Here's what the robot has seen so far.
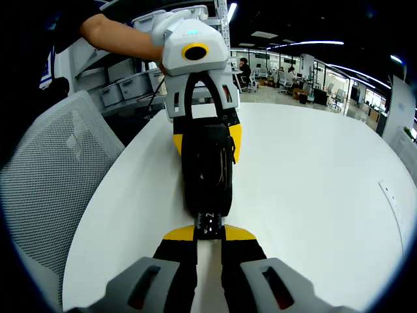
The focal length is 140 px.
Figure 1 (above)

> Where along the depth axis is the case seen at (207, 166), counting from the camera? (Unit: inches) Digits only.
4
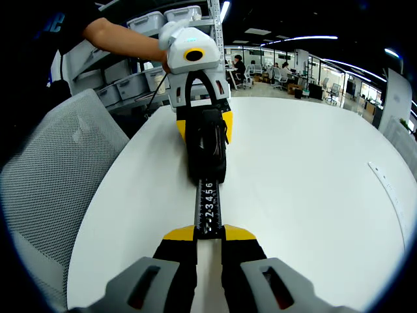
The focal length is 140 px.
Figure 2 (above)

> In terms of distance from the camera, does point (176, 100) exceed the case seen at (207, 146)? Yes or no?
Yes.
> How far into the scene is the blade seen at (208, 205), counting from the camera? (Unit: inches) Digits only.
5
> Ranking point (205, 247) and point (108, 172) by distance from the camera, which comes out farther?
point (108, 172)
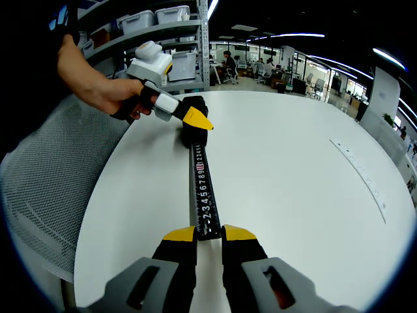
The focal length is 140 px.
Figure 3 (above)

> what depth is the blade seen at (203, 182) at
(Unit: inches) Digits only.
7
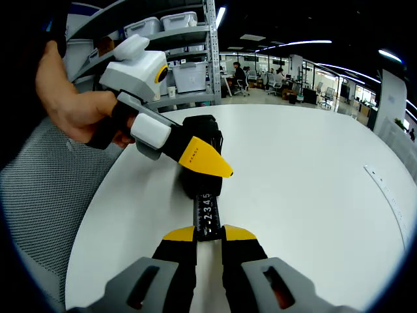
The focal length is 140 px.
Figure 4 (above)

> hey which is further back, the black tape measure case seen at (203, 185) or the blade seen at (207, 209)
black tape measure case
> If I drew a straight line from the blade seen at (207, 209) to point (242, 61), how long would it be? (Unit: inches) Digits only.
255
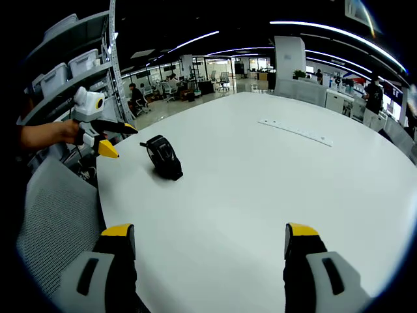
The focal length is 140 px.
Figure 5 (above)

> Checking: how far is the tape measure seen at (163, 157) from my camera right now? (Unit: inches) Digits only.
11
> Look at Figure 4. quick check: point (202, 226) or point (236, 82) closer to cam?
point (202, 226)
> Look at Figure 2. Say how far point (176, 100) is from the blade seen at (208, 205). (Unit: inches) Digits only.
6
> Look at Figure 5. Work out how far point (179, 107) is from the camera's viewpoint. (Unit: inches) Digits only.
148
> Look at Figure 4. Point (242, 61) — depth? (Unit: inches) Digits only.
186
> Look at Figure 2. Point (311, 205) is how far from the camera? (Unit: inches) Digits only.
5
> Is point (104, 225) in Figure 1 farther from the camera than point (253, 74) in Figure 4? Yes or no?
No.
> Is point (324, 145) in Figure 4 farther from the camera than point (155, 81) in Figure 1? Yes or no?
No.
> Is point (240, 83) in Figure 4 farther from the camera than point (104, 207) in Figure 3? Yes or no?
Yes.
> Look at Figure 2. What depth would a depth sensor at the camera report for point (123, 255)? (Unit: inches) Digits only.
4
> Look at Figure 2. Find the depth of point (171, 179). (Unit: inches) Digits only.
7
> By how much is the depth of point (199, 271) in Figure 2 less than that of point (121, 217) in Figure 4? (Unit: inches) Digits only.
2
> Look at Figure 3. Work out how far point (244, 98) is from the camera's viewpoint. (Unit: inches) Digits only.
20
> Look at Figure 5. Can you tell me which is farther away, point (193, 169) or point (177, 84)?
point (177, 84)
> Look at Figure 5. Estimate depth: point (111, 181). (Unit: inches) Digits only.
13
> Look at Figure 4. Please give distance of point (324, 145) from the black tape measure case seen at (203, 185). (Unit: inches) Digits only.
12
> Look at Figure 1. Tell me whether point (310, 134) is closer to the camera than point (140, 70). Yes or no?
Yes.
